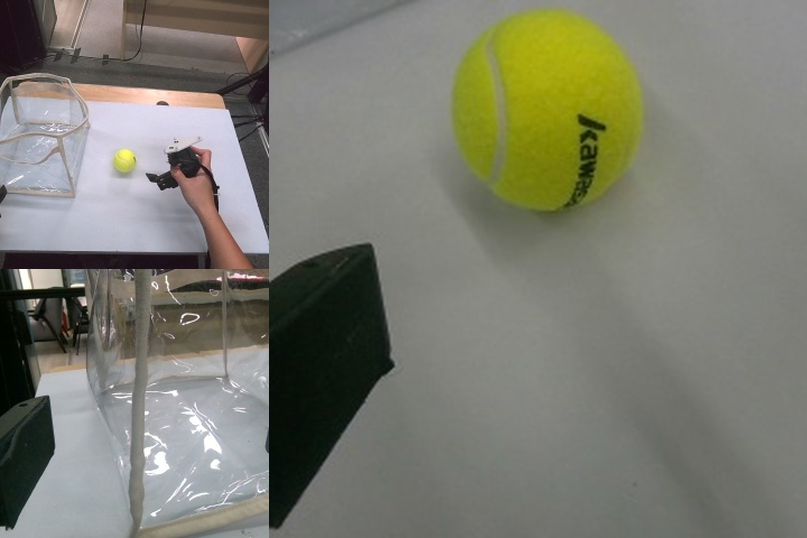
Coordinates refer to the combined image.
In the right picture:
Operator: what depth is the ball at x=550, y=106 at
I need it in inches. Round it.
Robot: About 6 inches.
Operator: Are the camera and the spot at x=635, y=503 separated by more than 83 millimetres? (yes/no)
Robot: Yes.
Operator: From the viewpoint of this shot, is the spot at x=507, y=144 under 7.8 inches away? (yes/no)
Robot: Yes.
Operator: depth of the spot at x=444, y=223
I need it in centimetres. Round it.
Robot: Approximately 20 centimetres.
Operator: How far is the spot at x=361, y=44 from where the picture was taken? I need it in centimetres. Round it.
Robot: I'd estimate 25 centimetres.
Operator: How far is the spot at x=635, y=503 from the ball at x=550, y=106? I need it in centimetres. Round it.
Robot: I get 12 centimetres.
